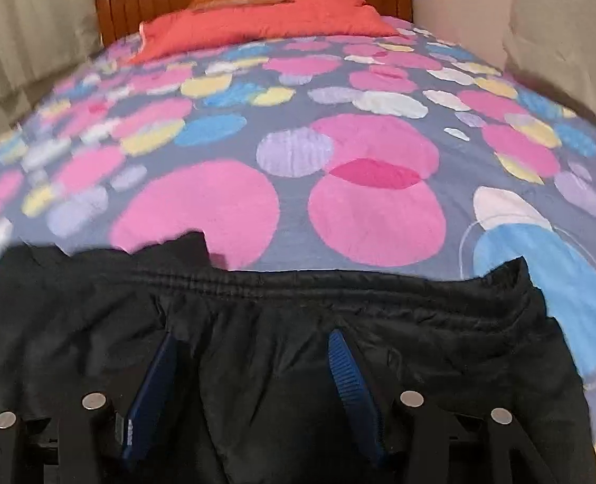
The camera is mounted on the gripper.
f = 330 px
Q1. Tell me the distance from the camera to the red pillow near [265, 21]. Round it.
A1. 88 cm

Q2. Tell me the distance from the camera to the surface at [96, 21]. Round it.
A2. 107 cm

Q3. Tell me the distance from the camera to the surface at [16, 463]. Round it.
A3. 3 cm

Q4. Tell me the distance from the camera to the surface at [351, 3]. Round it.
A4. 95 cm

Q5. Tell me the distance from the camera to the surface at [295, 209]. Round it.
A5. 27 cm

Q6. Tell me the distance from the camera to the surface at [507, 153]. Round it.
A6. 33 cm

